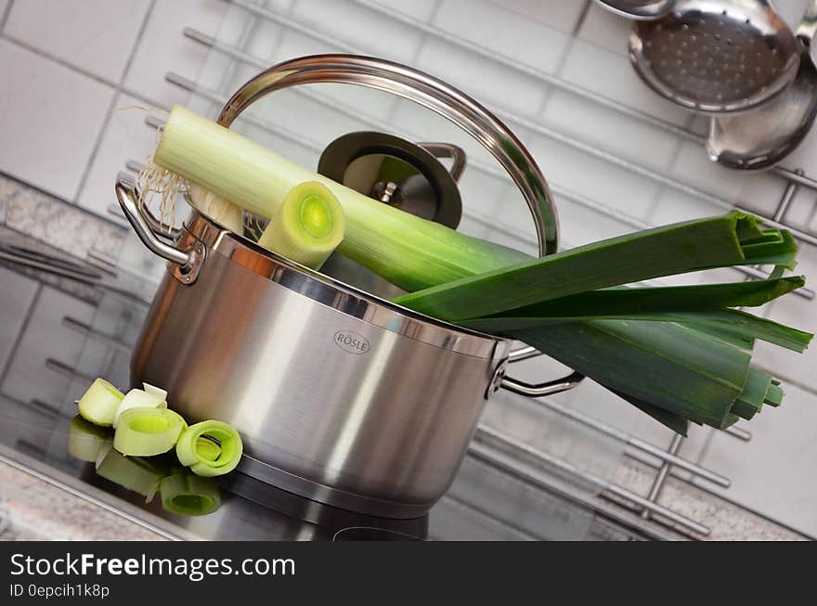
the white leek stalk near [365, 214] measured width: 5 cm
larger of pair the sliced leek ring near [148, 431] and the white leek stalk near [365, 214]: the white leek stalk
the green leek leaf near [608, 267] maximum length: 24 cm
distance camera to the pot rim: 85 cm
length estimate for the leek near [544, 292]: 45 cm
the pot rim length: 22 cm
